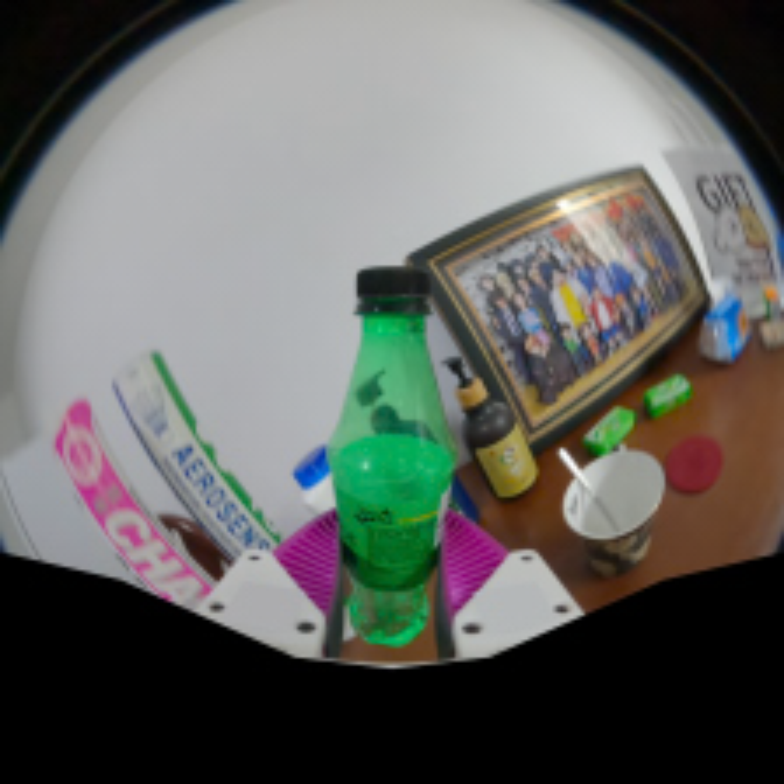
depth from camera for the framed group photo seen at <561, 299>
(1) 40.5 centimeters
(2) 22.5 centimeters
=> 1
